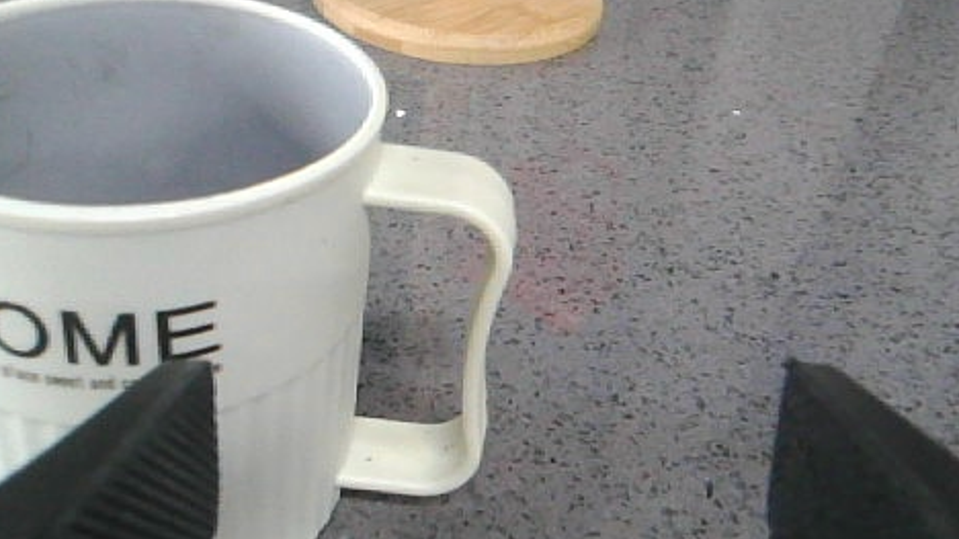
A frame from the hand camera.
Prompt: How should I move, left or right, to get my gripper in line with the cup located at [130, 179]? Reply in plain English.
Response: Easy: left.

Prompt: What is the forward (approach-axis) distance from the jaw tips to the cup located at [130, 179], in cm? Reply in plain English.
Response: About 10.5 cm, forward only.

